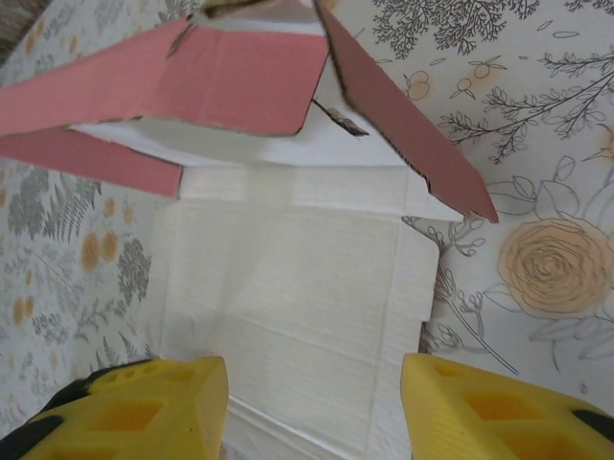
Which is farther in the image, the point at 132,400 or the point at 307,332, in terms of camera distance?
the point at 307,332

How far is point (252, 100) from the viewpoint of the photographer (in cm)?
7.6

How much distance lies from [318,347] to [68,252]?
351mm

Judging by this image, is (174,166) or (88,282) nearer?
(174,166)

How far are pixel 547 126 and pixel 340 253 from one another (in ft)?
0.376

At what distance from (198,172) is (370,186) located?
0.152 m

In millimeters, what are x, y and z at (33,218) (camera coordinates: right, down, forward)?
(-373, -14, 500)

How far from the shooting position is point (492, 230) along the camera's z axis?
0.541 feet

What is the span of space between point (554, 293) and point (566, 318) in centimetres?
1.0

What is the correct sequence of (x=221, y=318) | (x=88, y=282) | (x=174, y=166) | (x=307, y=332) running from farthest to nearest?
(x=88, y=282) → (x=174, y=166) → (x=221, y=318) → (x=307, y=332)

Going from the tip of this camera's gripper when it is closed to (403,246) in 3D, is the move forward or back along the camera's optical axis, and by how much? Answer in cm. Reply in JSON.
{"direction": "forward", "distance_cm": 9.6}

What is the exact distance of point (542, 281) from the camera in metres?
0.152

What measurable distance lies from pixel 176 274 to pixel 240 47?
0.249 metres

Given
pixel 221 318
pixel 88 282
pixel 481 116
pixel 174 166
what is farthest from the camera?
pixel 88 282

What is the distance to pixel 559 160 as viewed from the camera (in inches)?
5.99

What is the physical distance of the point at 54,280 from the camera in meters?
0.439

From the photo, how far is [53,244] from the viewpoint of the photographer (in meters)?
0.450

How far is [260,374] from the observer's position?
9.33 inches

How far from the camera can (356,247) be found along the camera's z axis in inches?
8.06

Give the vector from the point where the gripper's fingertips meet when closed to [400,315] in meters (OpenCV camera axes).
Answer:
(0.044, 0.007, 0.093)

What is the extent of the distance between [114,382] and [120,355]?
12.9cm

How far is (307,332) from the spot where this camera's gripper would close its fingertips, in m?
0.128

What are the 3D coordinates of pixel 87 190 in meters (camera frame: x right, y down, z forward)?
(-0.244, -0.043, 0.408)

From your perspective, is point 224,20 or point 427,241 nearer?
point 224,20

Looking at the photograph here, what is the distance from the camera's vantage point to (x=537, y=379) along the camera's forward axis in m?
0.150

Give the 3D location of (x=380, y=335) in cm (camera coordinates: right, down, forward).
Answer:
(3.6, 5.4, 19.2)

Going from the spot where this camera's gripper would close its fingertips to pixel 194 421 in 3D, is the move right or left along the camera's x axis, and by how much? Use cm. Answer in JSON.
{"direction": "left", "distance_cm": 2.3}
